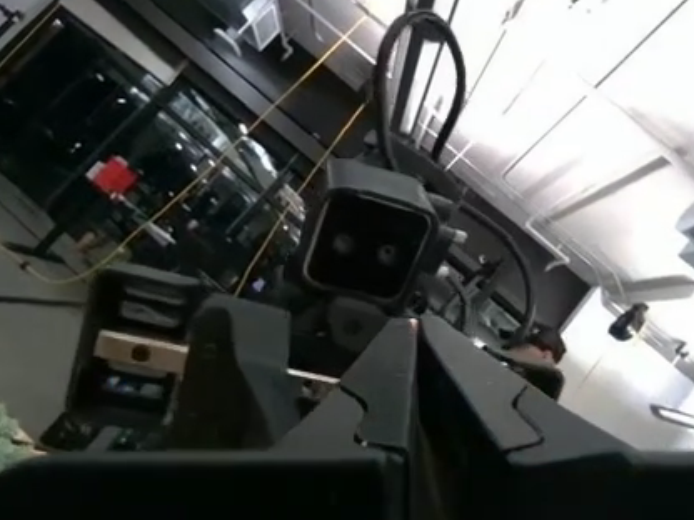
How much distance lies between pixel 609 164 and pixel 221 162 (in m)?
3.073

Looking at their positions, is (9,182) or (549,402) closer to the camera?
(549,402)

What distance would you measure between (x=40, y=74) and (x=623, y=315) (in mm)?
5304

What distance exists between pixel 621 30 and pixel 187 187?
3.485 meters

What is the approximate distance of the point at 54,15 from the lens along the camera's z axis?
495.4cm

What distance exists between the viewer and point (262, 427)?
14.5 cm

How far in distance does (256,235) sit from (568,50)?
9.105 ft

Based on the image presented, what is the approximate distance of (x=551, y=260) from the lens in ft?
14.612

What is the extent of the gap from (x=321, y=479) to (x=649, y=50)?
9.360ft

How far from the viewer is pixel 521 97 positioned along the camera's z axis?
3.243 m

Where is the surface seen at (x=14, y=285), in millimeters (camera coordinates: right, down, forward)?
(-2198, 170, 3648)

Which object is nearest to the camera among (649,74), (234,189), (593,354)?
(649,74)

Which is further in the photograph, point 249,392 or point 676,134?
point 676,134

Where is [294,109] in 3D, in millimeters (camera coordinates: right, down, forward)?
(-459, -1334, 4768)

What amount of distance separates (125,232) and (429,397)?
15.986ft

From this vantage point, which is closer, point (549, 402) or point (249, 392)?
point (549, 402)

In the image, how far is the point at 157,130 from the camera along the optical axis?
476.5 cm

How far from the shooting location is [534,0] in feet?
8.429

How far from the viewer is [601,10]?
7.695 ft

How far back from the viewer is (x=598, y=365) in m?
3.955

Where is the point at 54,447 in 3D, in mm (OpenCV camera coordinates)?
(-1263, 811, 2388)

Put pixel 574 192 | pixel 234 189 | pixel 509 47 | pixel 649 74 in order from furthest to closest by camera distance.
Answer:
pixel 234 189
pixel 574 192
pixel 509 47
pixel 649 74

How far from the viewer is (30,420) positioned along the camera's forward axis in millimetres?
2525
